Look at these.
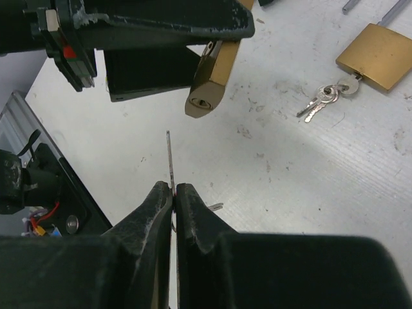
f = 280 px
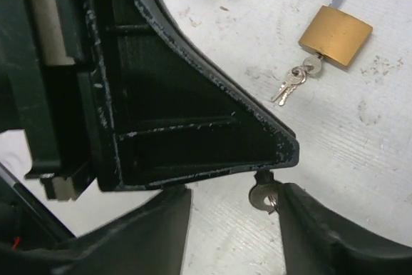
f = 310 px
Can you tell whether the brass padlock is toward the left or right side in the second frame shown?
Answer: right
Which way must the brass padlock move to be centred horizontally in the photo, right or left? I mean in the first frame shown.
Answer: left
